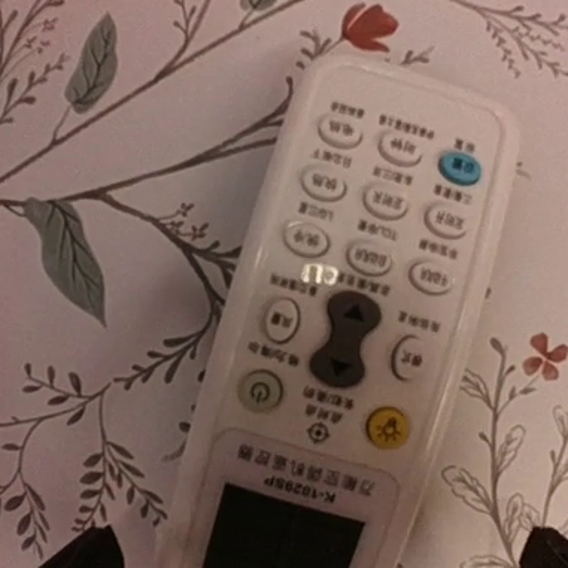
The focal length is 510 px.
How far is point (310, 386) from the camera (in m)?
0.10
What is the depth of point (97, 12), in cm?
12.3
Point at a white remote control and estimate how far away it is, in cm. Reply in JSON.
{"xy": [345, 357], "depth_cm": 9.3}
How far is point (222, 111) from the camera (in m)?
0.12
